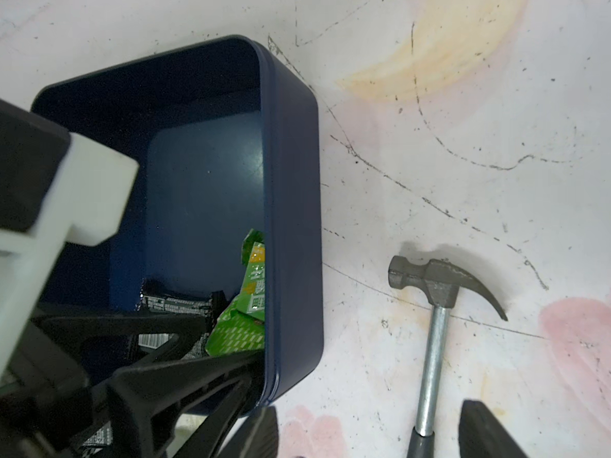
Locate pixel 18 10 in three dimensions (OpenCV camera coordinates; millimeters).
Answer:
(-275, -200, 392)

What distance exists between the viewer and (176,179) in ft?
0.929

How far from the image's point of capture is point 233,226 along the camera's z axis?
25.7 cm

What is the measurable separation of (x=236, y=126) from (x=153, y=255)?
113mm

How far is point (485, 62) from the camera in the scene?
0.606 ft

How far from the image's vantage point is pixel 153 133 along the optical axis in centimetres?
29.7

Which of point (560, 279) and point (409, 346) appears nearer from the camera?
point (560, 279)

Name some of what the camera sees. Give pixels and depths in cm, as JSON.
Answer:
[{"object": "hammer", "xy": [432, 340], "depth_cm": 18.1}]

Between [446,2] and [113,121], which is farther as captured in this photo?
[113,121]

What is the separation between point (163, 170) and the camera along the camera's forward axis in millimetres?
290

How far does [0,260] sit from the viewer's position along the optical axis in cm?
11.1

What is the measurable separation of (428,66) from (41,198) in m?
0.191

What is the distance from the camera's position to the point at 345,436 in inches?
8.40

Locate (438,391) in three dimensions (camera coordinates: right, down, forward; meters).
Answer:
(0.073, 0.083, 0.181)

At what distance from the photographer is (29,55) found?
0.380 m

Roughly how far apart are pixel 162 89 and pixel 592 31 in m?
0.269

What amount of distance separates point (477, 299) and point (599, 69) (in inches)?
5.14

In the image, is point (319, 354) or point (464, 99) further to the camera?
point (319, 354)
